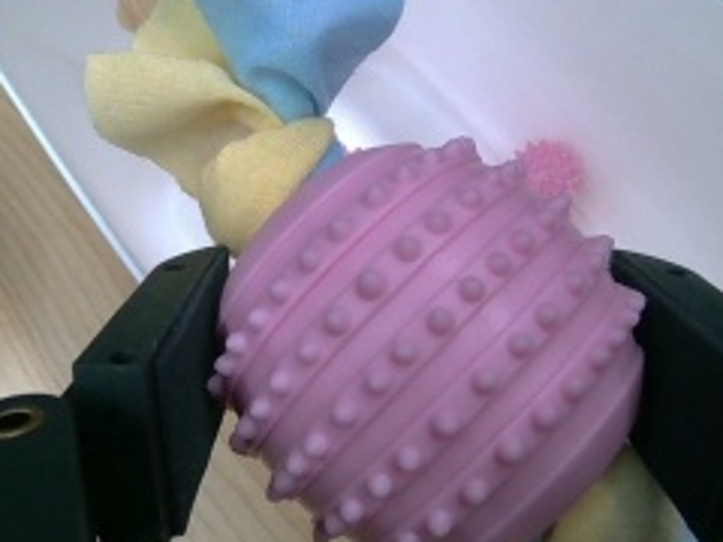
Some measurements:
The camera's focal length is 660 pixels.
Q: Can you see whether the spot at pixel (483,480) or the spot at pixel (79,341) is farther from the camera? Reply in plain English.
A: The spot at pixel (79,341), it's more distant.
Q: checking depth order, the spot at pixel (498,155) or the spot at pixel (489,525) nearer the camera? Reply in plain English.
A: The spot at pixel (489,525) is closest.
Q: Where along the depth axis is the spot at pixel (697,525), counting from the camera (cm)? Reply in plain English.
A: The camera is 7.3 cm from the spot at pixel (697,525).
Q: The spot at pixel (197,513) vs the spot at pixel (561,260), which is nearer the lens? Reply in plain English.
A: The spot at pixel (561,260) is nearer.
